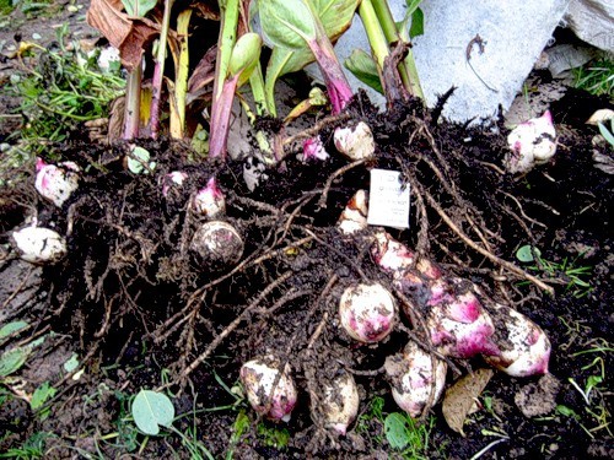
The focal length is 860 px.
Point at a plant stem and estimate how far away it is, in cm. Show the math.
Location: (133, 103)
Opposite edges: (129, 139), (139, 63)
Size in pixels = √((139 − 129)² + (139 − 63)²) = 77 px
Actual size ≈ 8.4 cm
Depth = focal length × actual size ÷ size in pixels = 860 × 8.4 ÷ 77 = 93.8 cm
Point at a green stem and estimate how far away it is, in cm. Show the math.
Location: (181, 77)
Opposite edges: (177, 138), (186, 10)
Size in pixels = √((186 − 177)² + (138 − 10)²) = 128 px
Actual size ≈ 14.1 cm
Depth = focal length × actual size ÷ size in pixels = 860 × 14.1 ÷ 128 = 94.7 cm
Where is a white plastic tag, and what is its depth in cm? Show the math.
Location: (388, 200)
Opposite edges: (383, 169), (393, 227)
Size in pixels = √((393 − 383)² + (227 − 169)²) = 59 px
Actual size ≈ 5.6 cm
Depth = focal length × actual size ÷ size in pixels = 860 × 5.6 ÷ 59 = 81.6 cm
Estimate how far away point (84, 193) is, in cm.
85.5
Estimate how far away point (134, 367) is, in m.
0.861
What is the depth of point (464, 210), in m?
0.832
